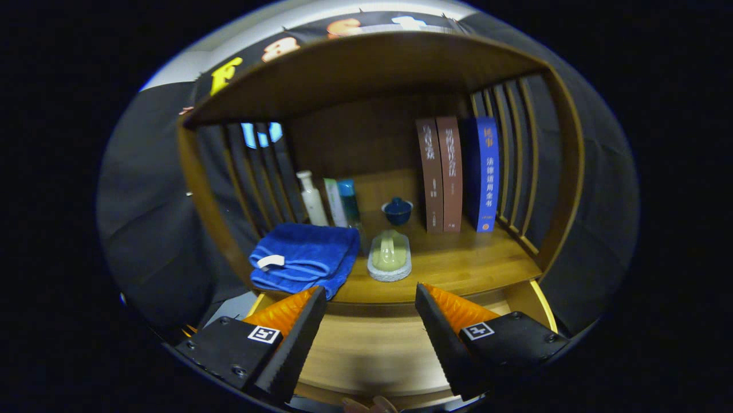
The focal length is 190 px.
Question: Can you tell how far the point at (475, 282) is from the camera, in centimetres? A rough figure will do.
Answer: About 24 centimetres from the camera.

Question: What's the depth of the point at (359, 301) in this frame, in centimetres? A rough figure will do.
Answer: The point at (359, 301) sits about 25 centimetres away.

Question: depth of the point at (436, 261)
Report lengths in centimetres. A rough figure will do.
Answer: Somewhere near 31 centimetres.

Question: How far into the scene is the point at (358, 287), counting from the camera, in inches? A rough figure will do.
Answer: Its depth is about 11 inches.

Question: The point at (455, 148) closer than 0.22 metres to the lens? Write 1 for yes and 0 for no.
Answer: 0

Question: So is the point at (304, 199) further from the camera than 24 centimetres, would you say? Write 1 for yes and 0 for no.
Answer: 1

